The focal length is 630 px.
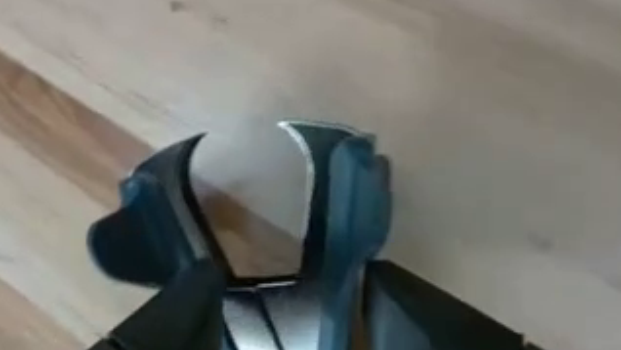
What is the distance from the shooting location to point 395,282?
0.098m

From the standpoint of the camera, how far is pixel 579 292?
0.121m

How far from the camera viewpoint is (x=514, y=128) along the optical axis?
12.9 cm

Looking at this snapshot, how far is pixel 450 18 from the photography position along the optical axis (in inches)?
5.35

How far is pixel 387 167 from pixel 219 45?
49 millimetres

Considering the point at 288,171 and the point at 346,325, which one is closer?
the point at 346,325

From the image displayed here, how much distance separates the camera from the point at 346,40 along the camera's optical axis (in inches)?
5.46

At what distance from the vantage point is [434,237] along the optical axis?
0.127 meters

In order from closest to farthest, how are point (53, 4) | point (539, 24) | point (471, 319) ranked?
point (471, 319) → point (539, 24) → point (53, 4)

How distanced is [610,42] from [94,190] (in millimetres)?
112

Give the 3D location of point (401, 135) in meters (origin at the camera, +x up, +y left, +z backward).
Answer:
(0.008, -0.018, -0.132)

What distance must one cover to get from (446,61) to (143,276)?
0.075 m

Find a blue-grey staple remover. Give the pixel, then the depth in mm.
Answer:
[268, 337], 112 mm

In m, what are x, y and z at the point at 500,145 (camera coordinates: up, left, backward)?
(0.006, -0.037, -0.129)

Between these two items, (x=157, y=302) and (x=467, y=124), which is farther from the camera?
(x=467, y=124)

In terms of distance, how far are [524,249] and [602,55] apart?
1.61 inches

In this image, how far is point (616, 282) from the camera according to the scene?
12.0 cm

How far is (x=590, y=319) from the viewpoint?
0.392 feet
